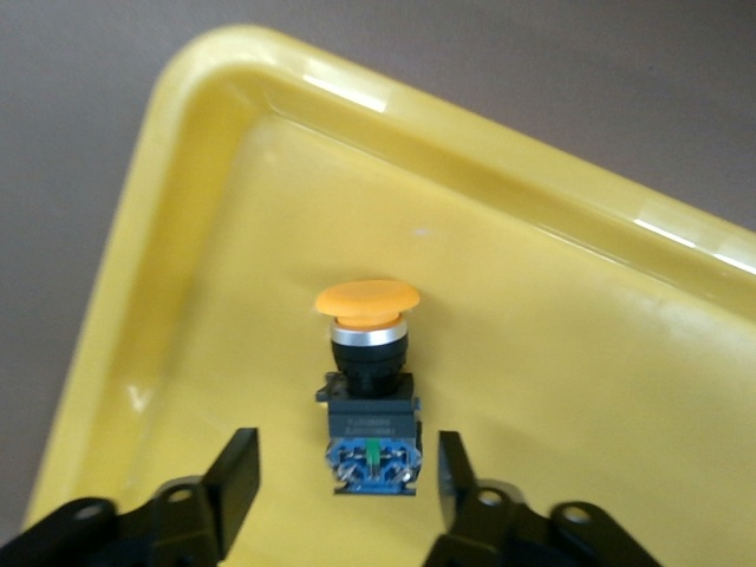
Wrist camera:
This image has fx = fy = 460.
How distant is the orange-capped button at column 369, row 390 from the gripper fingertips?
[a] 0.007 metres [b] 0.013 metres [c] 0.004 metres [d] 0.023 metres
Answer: d
